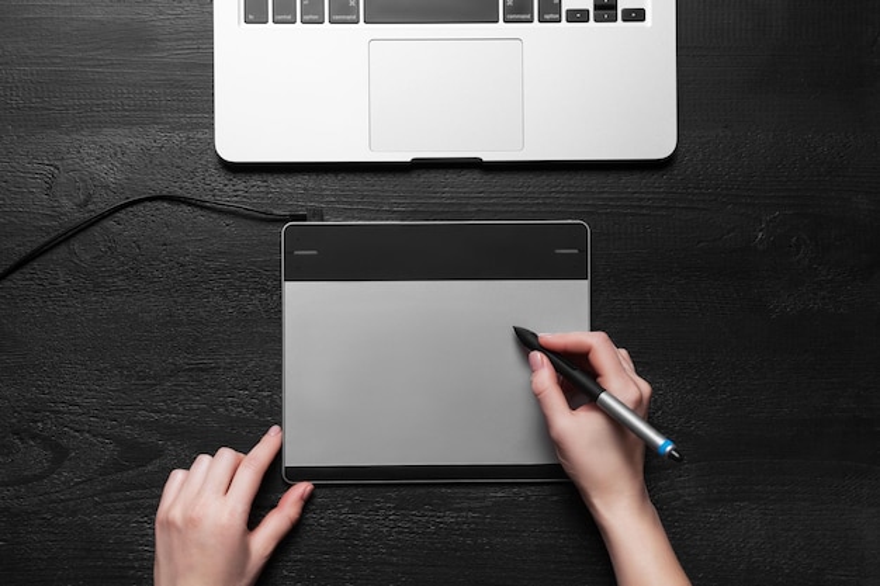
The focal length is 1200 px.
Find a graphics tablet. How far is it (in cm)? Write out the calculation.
Location: (422, 346)
Opposite edges: (284, 422), (588, 259)
Size in pixels = √((588 - 284)² + (422 - 259)²) = 345 px
Physical size ≈ 23.9 cm
Distance from the camera = focal length · physical size / size in pixels = 1200 · 23.9 / 345 = 83.1 cm
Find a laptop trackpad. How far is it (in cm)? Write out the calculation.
Location: (446, 96)
Opposite edges: (370, 97), (522, 94)
Size in pixels = √((522 - 370)² + (97 - 94)²) = 152 px
Physical size ≈ 10.5 cm
Distance from the camera = focal length · physical size / size in pixels = 1200 · 10.5 / 152 = 82.9 cm
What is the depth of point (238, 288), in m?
0.85
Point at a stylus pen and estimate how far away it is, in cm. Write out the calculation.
Location: (602, 398)
Opposite edges: (513, 326), (681, 460)
Size in pixels = √((681 - 513)² + (460 - 326)²) = 215 px
Physical size ≈ 14.1 cm
Distance from the camera = focal length · physical size / size in pixels = 1200 · 14.1 / 215 = 78.7 cm
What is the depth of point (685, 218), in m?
0.85
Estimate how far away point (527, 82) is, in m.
0.83
